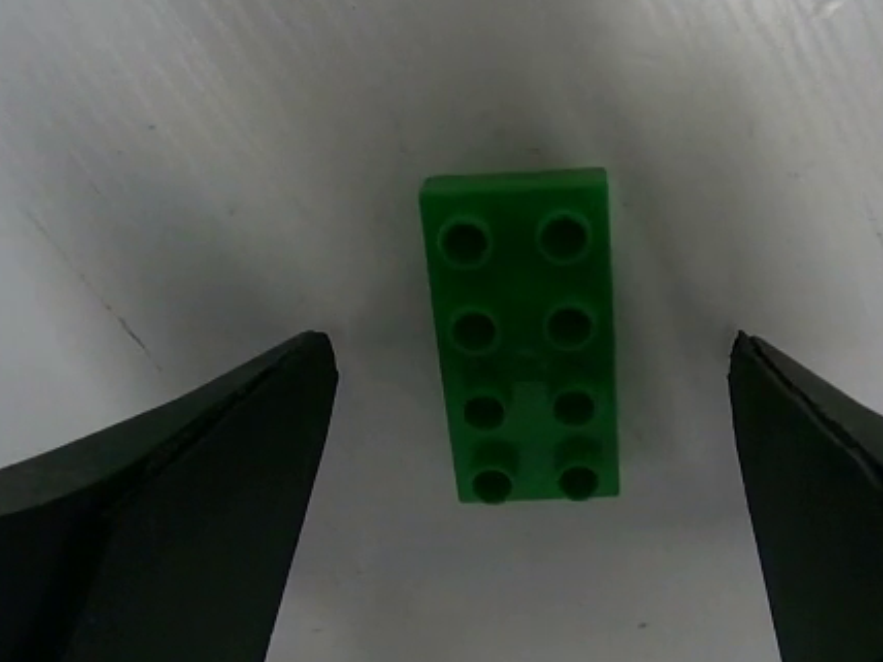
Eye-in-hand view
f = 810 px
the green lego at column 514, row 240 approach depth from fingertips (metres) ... 0.007
